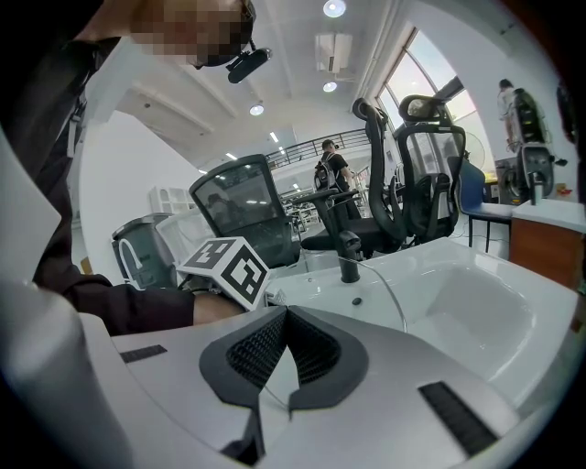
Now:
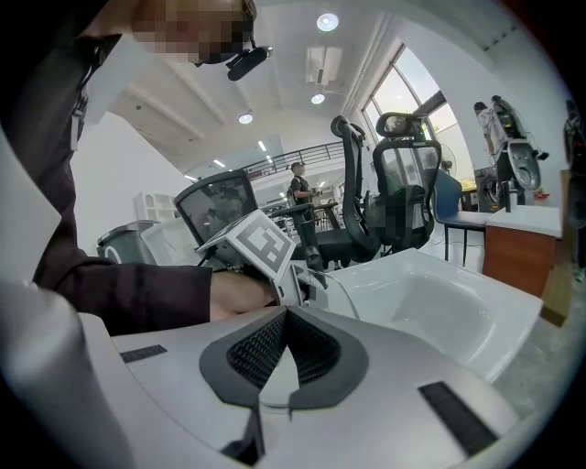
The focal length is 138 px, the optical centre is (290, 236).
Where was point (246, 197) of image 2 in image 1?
[266, 185]
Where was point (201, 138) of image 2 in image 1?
[213, 132]
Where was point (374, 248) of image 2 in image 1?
[400, 238]
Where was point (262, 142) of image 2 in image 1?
[274, 133]
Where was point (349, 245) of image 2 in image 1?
[376, 233]
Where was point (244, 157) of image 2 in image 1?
[257, 149]
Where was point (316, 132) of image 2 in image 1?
[329, 121]
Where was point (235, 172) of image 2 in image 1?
[254, 158]
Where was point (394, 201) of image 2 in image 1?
[419, 189]
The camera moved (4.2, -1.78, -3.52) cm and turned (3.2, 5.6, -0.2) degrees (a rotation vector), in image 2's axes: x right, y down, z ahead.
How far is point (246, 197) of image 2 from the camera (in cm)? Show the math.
In image 1: (266, 185)
Lens distortion: small
Without the rotation = (266, 185) rotated by (-3.2, -5.6, 0.2) degrees = (253, 192)
Parallax in x = 253 - 246 = 7 px, too small to triangulate
Depth by eye ~ 67.2 cm
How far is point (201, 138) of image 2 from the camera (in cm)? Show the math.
In image 1: (213, 132)
Lens distortion: too large to triangulate
Depth by eye ~ 413.6 cm
